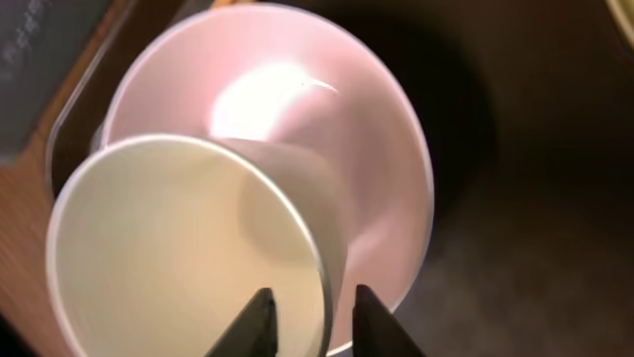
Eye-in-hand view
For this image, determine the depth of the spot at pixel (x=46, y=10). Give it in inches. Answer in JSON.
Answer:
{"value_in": 6.5}
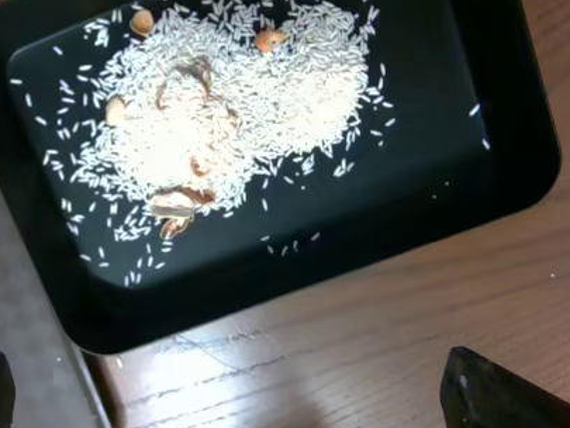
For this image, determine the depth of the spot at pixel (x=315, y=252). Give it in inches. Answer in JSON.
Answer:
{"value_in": 10.8}
